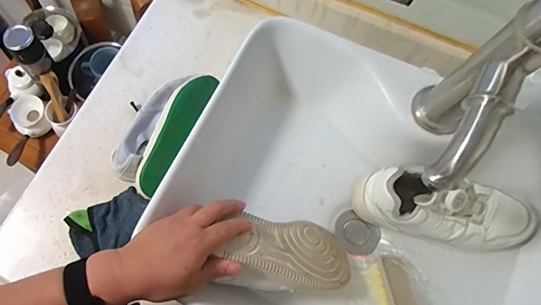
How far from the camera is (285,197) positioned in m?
0.529

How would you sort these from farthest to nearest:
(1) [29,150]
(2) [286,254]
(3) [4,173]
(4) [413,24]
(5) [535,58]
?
1. (3) [4,173]
2. (1) [29,150]
3. (4) [413,24]
4. (2) [286,254]
5. (5) [535,58]

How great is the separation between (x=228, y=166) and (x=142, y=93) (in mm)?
194

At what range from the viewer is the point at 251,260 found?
390mm

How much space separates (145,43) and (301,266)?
429 mm

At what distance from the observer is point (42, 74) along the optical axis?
30.93 inches

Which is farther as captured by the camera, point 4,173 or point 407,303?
point 4,173

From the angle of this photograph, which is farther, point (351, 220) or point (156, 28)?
point (156, 28)

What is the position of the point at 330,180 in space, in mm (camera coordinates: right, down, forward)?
(78, 41, 552)

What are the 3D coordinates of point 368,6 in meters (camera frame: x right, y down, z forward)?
(0.138, -0.213, 0.606)

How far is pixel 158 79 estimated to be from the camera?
591mm

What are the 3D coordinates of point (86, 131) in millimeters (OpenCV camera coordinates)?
(-280, -33, 542)

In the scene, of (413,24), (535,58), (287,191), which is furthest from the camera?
(413,24)

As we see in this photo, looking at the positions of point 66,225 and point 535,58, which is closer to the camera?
point 535,58

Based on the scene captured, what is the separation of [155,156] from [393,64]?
0.312m

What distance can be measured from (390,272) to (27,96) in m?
0.866

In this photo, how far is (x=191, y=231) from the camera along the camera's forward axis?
357 mm

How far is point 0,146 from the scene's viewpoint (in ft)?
3.044

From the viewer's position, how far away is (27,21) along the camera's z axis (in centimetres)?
89.8

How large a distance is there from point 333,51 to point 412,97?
0.109 metres

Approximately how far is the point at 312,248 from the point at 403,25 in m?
0.370

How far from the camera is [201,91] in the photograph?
53.1 cm

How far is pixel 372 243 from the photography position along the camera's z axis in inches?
20.88
